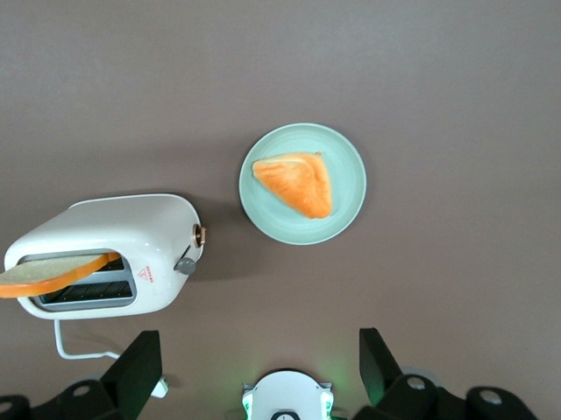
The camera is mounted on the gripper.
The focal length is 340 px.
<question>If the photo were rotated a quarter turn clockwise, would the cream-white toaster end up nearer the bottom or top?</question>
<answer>top</answer>
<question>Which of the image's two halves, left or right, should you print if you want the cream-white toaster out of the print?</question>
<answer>right</answer>
